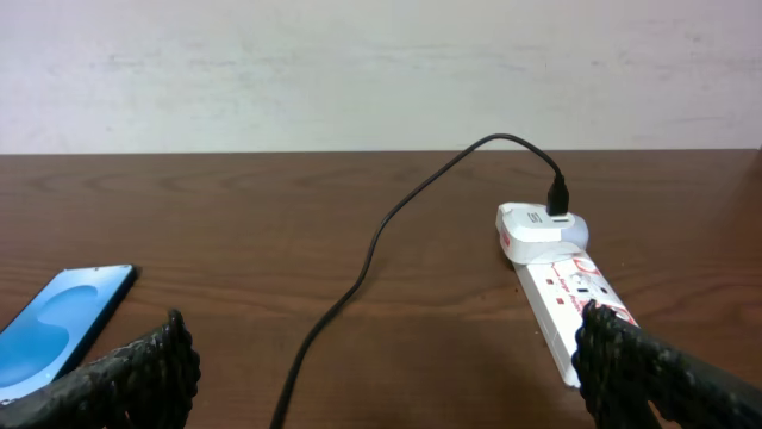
Prompt: If I wanted my jaws lined up with the phone, how far would I slide sideways?
[1] 25.7 cm left
[2] 25.7 cm right
Response: 1

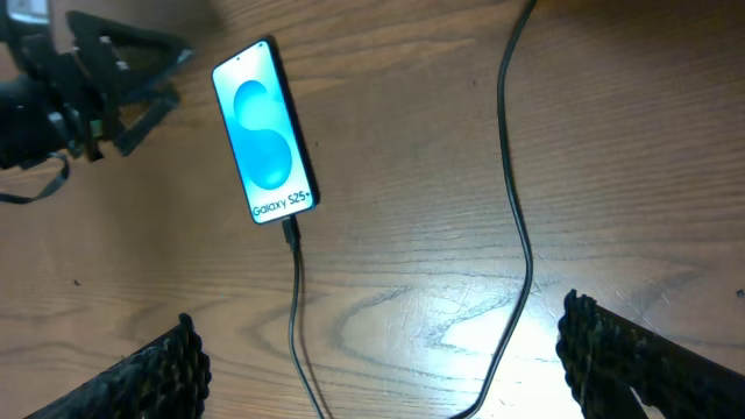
Prompt: If I wanted my jaws lined up with the phone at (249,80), how far would I slide sideways?
[1] 11.0 cm left
[2] 11.0 cm right
Response: 1

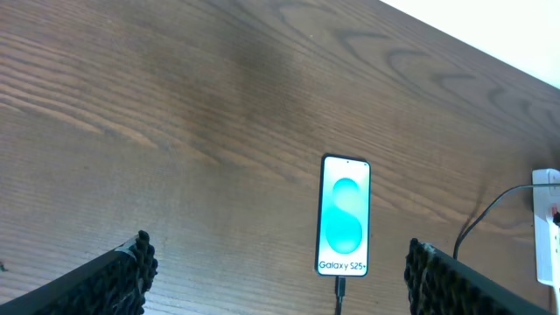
Prompt: If I wanted my jaws lined up with the phone, how far would I slide sideways?
[1] 8.2 cm left
[2] 8.2 cm right
Response: 2

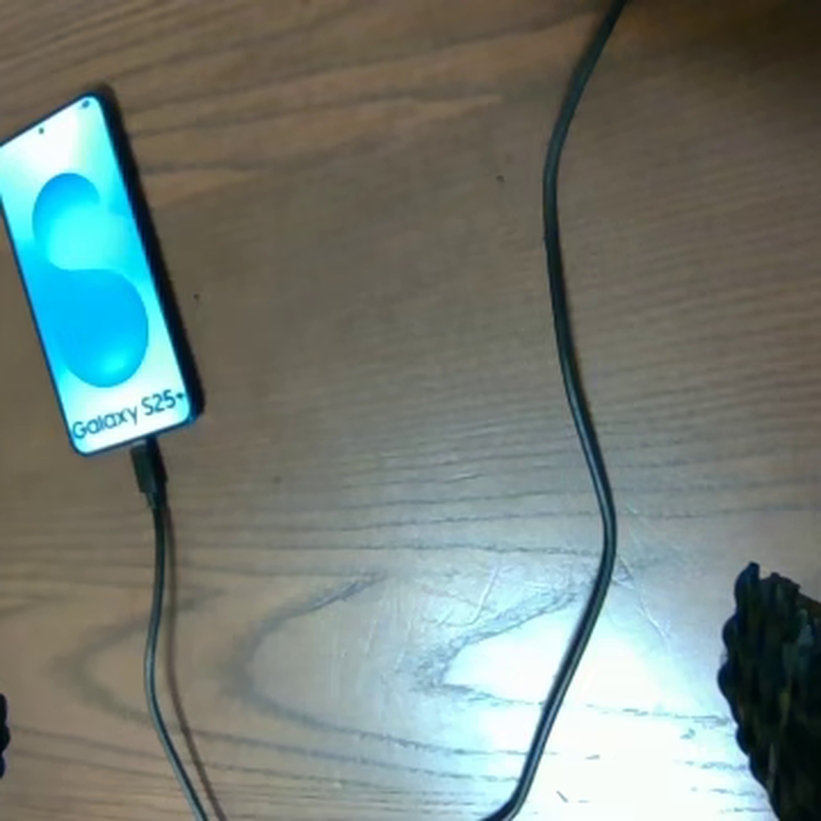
Prompt: If I wanted my jaws lined up with the phone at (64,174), how far would I slide sideways?
[1] 12.7 cm left
[2] 12.7 cm right
Response: 1

